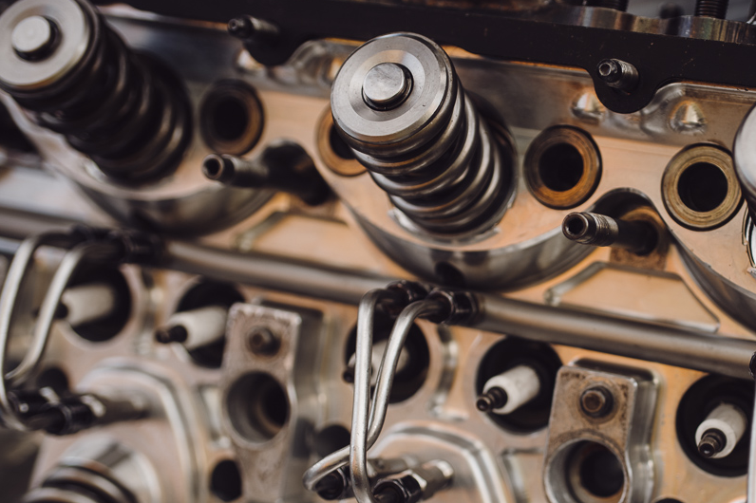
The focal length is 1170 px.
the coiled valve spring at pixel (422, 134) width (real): 31 mm
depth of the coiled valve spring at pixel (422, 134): 291 mm
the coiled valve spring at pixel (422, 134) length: 54 mm
